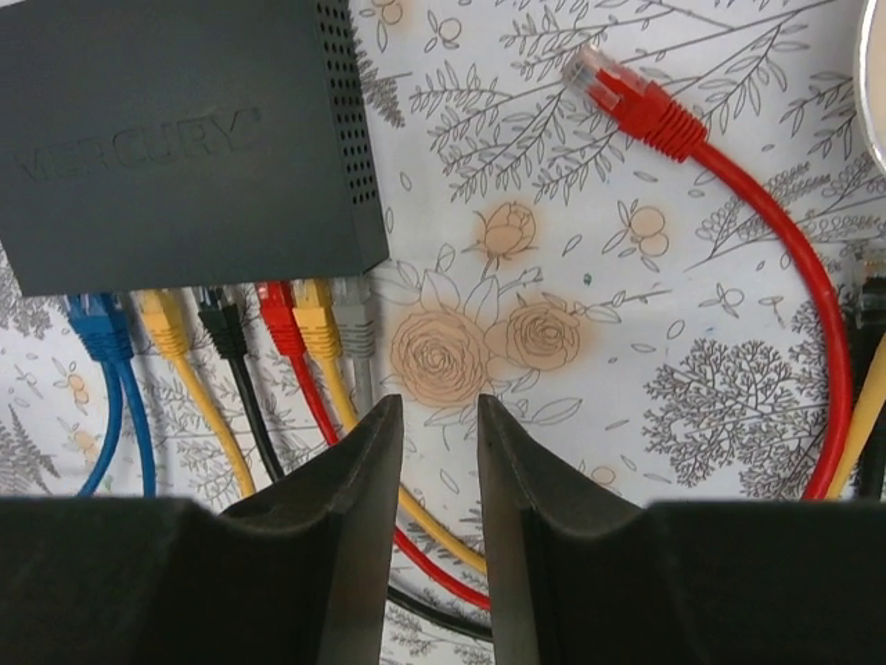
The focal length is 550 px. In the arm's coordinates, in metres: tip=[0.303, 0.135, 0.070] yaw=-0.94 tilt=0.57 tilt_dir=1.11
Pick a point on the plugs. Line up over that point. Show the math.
Plugs: pixel (222, 322)
Going straight down, the gripper lands at: (485, 335)
Offset right in the image ~ -0.100 m
Offset up in the image ~ 0.002 m
Image right, in the arm's axes = (cos(yaw), sin(yaw)) = (cos(-0.94), sin(-0.94)) = (0.590, -0.808)
Image up, in the arm's axes = (-sin(yaw), cos(yaw)) = (0.808, 0.590)
Move = offset right * image right + offset up * image up = -0.100 * (0.590, -0.808) + 0.002 * (0.808, 0.590) = (-0.057, 0.082) m
Goal = tip + move = (0.303, 0.135) + (-0.057, 0.082) = (0.246, 0.217) m
Length of the move = sqrt((-0.057)**2 + 0.082**2) = 0.100 m
Lined up before the move (within 0.02 m)? 0.100 >= 0.02, so no
